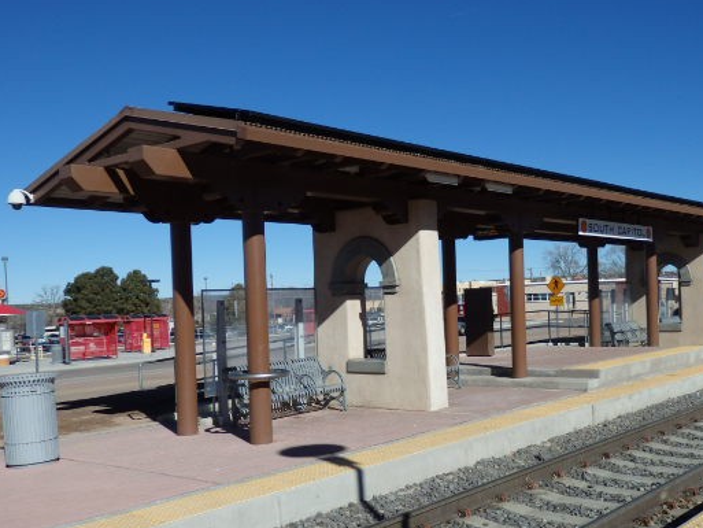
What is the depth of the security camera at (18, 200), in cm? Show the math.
Edges: (6, 199), (33, 199)
Actual span ≈ 34.4 cm
Span in the image = 33 - 6 = 27 px
Focal length ≈ 750 px
Distance = focal length × actual span / span in the image = 750 × 34.4 / 27 = 955.6 cm
